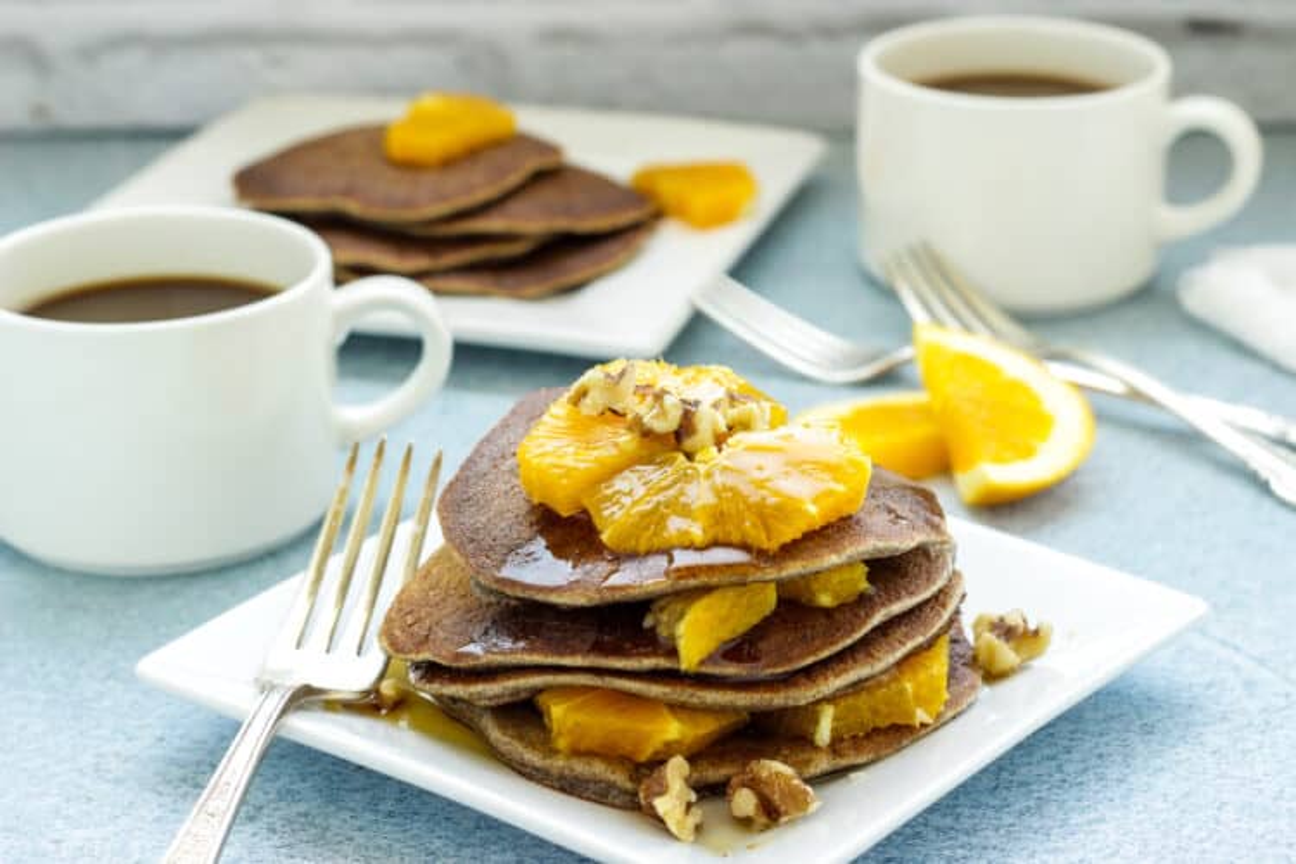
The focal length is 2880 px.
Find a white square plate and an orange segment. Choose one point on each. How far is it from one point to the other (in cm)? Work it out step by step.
White square plate: pixel (586, 142), depth ≈ 91.3 cm
Orange segment: pixel (731, 491), depth ≈ 54.4 cm
Offset in the image plane ≈ 10.9 cm
Depth offset = 91.3 - 54.4 = 36.9 cm
Straight-line distance = √(offset in the image plane² + depth offset²) = √(10.9² + 36.9²) = 38.5 cm
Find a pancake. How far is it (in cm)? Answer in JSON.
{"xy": [621, 629], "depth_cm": 54.4}
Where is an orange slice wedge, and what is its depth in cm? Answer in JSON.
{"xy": [1001, 415], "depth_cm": 69.7}
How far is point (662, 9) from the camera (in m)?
0.966
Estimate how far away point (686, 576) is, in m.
0.536
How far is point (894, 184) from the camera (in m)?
0.805
